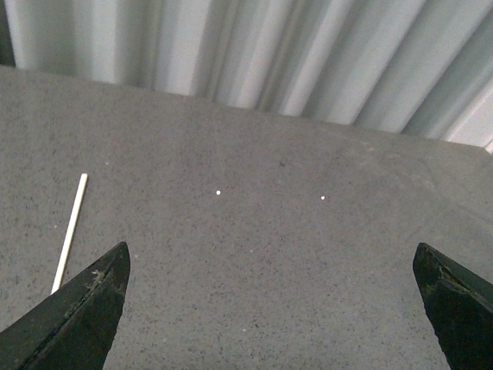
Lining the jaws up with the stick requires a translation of 18.0 cm left and 17.6 cm down.
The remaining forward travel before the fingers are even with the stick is 16.5 cm.
